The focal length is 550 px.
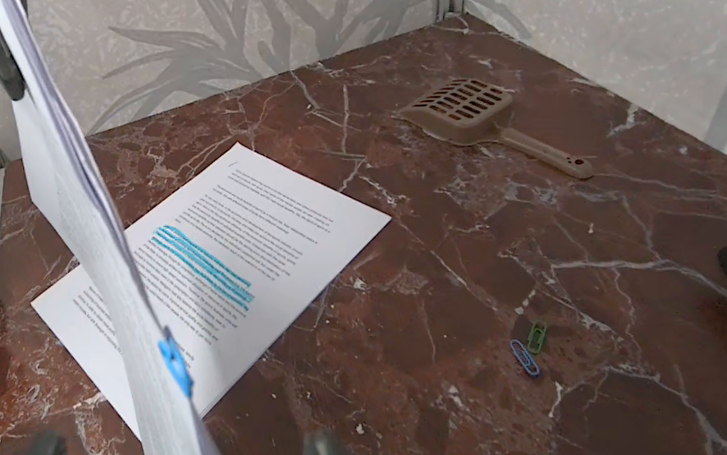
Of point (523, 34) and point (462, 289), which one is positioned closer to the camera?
point (462, 289)

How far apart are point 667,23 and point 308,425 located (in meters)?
0.521

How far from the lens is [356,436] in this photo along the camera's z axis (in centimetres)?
43.2

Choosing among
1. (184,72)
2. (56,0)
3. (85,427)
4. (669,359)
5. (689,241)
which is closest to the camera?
(85,427)

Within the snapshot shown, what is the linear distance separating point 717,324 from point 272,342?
0.315 meters

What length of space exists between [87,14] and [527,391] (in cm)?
63.6

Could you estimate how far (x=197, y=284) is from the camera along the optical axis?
0.518 metres

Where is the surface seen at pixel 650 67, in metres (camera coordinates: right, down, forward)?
(0.286, -0.165, 0.700)

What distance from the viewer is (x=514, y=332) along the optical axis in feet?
1.629

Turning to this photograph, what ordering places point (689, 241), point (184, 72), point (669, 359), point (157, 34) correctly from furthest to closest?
point (184, 72), point (157, 34), point (689, 241), point (669, 359)

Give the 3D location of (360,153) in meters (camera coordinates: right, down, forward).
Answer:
(-0.009, -0.079, 0.652)

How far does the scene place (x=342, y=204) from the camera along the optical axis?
1.954 feet

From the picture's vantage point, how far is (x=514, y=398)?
45.9 centimetres

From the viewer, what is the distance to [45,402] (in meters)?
0.430

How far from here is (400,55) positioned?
802 millimetres

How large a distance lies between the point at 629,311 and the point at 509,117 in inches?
9.69

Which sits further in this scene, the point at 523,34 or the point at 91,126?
the point at 523,34

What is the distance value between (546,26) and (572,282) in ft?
1.281

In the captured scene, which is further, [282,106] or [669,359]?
[282,106]

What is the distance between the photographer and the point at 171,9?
0.723 m

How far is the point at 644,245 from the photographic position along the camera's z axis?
56.1 cm

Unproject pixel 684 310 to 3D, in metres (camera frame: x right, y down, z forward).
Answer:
(0.218, 0.050, 0.516)

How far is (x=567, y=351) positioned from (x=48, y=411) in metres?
0.400
